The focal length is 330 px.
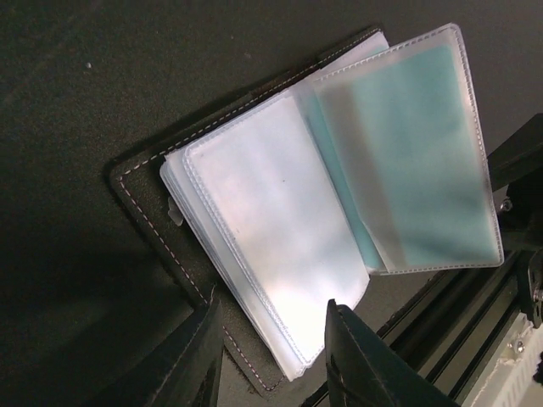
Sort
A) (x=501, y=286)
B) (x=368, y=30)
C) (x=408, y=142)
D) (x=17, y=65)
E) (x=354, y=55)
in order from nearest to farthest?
(x=17, y=65)
(x=408, y=142)
(x=354, y=55)
(x=368, y=30)
(x=501, y=286)

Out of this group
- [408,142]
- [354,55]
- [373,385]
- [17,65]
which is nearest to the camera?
[373,385]

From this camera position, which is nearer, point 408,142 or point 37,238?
point 37,238

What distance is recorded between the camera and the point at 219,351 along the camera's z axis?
0.299ft

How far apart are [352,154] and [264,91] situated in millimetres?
43

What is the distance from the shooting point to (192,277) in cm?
11.2

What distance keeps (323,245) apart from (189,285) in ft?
0.182

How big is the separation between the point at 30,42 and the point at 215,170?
0.058 metres

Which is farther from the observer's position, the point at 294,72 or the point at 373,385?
the point at 294,72

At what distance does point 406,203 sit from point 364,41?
78mm

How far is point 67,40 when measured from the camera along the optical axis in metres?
0.091

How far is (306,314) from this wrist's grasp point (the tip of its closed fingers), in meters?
0.038

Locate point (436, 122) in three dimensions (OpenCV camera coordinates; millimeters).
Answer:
(58, -30, 117)

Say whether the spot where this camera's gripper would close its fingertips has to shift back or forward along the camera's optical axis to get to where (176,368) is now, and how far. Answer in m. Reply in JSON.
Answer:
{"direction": "back", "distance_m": 0.037}

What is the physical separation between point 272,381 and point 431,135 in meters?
0.113

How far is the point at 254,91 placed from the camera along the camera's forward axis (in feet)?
0.417

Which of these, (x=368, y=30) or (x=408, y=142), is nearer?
(x=408, y=142)

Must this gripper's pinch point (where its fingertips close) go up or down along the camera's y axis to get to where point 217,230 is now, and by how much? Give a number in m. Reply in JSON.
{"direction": "up", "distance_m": 0.025}

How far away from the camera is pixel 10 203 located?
0.084 metres

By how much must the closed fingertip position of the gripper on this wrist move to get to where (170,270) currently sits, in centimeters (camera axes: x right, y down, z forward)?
(-3.3, -1.2, 1.2)

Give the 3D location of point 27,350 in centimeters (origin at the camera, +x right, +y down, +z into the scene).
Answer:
(-6.4, 3.8, 8.6)

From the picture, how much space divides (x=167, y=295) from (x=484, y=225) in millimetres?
117

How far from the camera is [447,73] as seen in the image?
110 mm

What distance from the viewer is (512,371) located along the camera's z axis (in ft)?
0.900

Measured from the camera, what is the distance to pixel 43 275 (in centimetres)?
8.8

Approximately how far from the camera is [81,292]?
0.306ft

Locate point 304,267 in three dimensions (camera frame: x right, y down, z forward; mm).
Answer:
(12, 24, 129)
